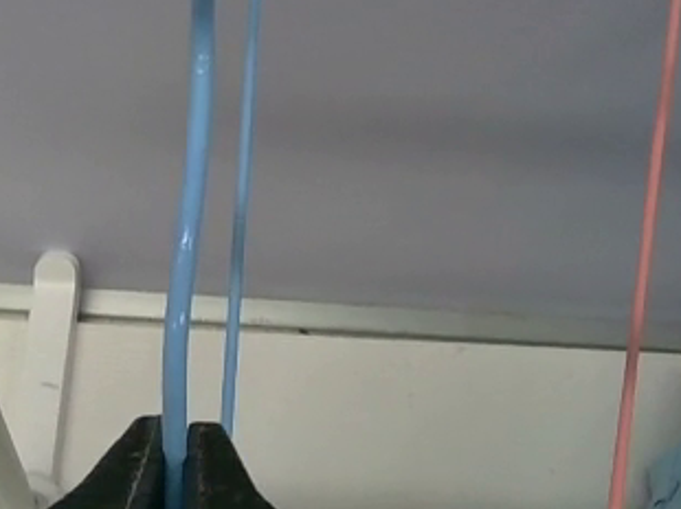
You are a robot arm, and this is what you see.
- Would you say the surface at (541, 461) sits under 0.8 meters away from the camera? Answer yes or no.
- Yes.
- Camera-wise, the surface at (113, 1) or the surface at (493, 374), which is closer?
- The surface at (113, 1).
- how far away is the surface at (227, 141) from the camera in this shot
Answer in m. No need to be exact.
- 0.48 meters.
- At what distance from the camera does the surface at (600, 233) appear in m? No need to be exact.
- 0.57 meters.
